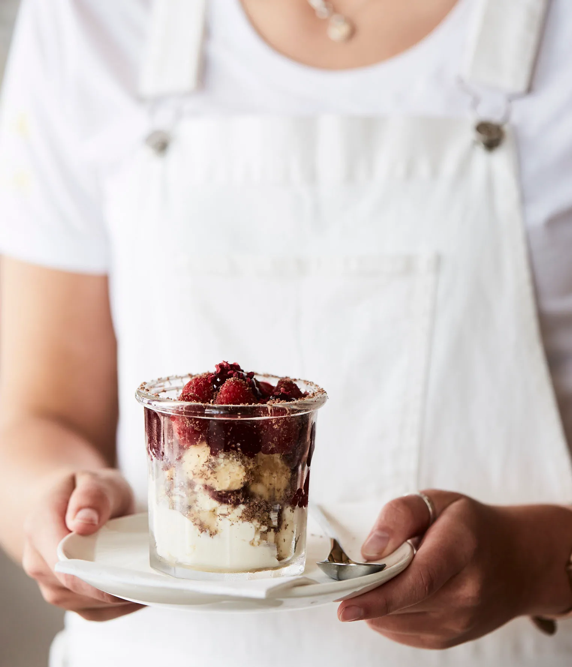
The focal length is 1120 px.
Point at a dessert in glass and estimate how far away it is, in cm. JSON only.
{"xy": [229, 471], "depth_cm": 53.6}
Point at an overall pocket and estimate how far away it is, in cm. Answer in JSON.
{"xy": [325, 349], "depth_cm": 71.4}
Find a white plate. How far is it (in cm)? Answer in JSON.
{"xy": [155, 588], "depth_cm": 48.5}
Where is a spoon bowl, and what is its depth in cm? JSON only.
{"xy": [348, 570], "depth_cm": 54.4}
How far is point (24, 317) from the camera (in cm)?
77.4
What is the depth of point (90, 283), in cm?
79.5
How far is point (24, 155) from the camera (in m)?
0.789
